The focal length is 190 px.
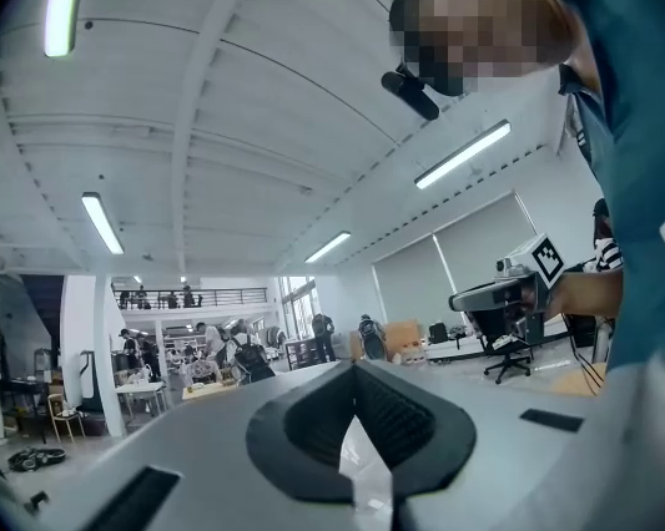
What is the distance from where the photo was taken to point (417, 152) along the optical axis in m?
1.840

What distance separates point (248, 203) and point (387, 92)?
6.242ft

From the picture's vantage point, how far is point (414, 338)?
3.433 meters

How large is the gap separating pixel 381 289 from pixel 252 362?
11.038 feet

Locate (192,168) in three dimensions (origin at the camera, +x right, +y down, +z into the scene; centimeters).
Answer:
(-135.9, -92.2, 147.1)

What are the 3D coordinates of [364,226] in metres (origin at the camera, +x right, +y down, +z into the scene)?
(0.613, -0.752, 3.463)

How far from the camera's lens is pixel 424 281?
365.6cm

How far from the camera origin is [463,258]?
120.18 inches

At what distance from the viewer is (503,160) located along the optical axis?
6.553 feet

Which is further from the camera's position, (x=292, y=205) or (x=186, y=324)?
(x=186, y=324)

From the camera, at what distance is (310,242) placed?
3.596m

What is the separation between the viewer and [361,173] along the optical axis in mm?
2093

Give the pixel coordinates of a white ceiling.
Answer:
(260, 92)

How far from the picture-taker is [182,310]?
6524 mm

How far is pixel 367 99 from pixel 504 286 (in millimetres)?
1713

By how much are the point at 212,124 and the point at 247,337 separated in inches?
92.04

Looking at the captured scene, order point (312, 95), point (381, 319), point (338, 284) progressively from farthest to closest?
1. point (338, 284)
2. point (381, 319)
3. point (312, 95)

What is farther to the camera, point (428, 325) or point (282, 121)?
point (428, 325)
